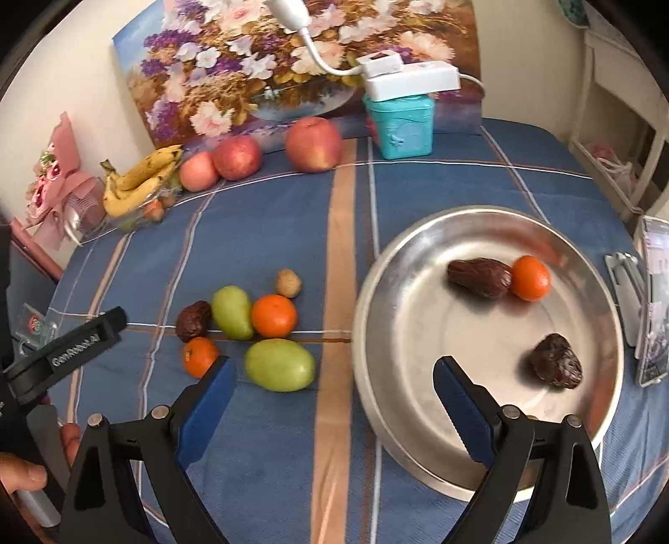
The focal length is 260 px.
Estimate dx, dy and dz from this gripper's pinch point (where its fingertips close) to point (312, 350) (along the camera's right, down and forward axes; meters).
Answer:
(-0.018, 0.013, 0.068)

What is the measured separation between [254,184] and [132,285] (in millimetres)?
236

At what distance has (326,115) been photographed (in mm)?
326

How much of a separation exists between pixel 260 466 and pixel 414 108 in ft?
1.25

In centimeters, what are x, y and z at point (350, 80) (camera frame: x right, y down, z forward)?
(2.4, -29.6, 27.9)

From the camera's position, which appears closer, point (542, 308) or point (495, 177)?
point (542, 308)

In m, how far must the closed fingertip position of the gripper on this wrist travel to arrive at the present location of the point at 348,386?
0.06

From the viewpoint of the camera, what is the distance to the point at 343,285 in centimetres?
22.0

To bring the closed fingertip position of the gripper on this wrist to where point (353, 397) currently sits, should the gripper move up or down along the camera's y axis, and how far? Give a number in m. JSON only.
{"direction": "down", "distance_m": 0.043}

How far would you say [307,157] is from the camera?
287 mm

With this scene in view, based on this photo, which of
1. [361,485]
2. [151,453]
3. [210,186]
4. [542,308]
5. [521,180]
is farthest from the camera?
[210,186]

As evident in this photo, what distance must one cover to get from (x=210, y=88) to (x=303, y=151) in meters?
0.22

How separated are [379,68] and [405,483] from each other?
380 mm

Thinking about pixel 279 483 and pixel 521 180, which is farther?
pixel 521 180

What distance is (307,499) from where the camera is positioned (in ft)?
0.45

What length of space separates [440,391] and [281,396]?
0.13 m

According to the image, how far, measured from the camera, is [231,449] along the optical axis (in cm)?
16.5

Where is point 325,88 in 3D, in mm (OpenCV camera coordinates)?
(-11, -289, 292)

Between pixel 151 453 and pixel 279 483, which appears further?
pixel 279 483

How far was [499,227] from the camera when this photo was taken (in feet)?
0.63

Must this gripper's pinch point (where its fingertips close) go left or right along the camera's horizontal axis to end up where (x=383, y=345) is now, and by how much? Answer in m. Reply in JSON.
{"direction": "right", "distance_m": 0.034}

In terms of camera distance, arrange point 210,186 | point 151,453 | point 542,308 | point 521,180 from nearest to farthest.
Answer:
point 151,453, point 542,308, point 521,180, point 210,186

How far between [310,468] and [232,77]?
1.609 ft

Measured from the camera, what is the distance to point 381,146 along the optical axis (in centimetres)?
29.3

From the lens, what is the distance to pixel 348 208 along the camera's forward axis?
10.22 inches

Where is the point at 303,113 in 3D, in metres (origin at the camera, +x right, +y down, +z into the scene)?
(-0.045, -0.266, 0.326)

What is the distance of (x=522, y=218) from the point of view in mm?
181
